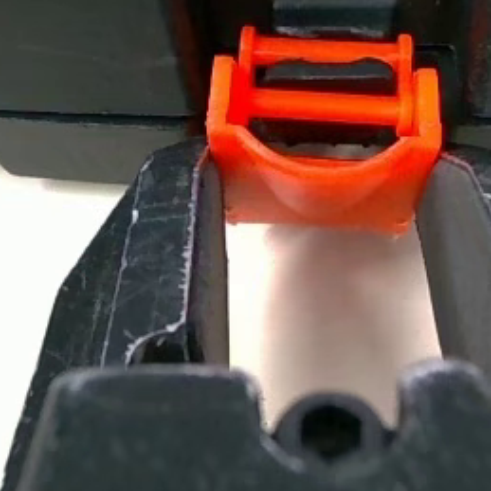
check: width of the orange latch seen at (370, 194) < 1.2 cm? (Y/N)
N
